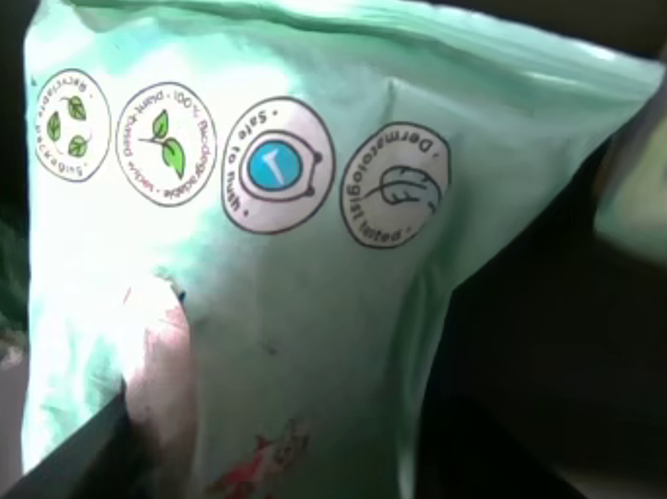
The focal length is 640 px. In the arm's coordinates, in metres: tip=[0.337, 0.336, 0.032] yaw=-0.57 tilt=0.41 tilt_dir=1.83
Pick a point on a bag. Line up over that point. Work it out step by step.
Bag: at (308, 139)
Where the gripper would land: (282, 433)
Offset right in the image: about 0.008 m
Offset up in the image: about 0.045 m
Image right, in the arm's axes = (cos(yaw), sin(yaw)) = (cos(-0.57), sin(-0.57)) = (0.842, -0.540)
Image up, in the arm's axes = (-sin(yaw), cos(yaw)) = (0.540, 0.842)
Move = offset right * image right + offset up * image up = 0.008 * (0.842, -0.540) + 0.045 * (0.540, 0.842) = (0.031, 0.034) m
Goal = tip + move = (0.337, 0.336) + (0.031, 0.034) = (0.368, 0.370) m
Length of the move = sqrt(0.031^2 + 0.034^2) = 0.046 m
Lined up to begin with (within 0.02 m)? 0.046 >= 0.02, so no
